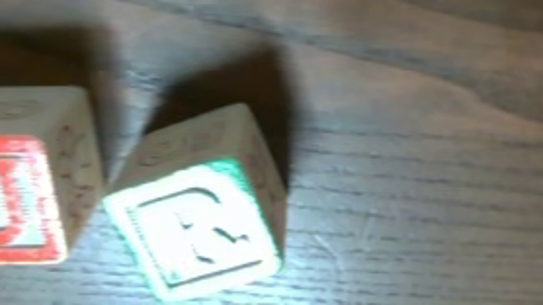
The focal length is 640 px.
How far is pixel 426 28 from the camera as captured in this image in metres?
0.143

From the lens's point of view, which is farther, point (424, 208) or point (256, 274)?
point (424, 208)

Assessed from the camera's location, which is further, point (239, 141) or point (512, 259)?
point (512, 259)

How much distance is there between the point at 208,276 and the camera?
0.138 m

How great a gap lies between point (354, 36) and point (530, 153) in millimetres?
54

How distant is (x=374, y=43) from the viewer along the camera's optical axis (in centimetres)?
14.5

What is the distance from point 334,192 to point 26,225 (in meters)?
0.073

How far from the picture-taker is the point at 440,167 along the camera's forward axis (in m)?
0.157

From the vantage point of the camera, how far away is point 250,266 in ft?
0.448

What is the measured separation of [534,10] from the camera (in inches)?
5.51

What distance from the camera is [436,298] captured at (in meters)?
0.174

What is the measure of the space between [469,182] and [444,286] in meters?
0.032

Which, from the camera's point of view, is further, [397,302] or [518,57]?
[397,302]

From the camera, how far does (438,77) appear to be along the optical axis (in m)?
0.147

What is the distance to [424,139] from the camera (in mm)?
154

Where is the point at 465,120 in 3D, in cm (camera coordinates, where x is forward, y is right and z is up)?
(15.1, 4.7, 0.8)

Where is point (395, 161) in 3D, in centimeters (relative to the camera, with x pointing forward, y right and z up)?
(15.7, 3.1, -0.2)

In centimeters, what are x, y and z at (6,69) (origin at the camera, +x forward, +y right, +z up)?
(15.3, -6.1, 1.9)

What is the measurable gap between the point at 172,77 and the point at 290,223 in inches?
1.90

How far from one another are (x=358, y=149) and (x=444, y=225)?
32 mm

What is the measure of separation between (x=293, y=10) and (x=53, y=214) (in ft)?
0.222
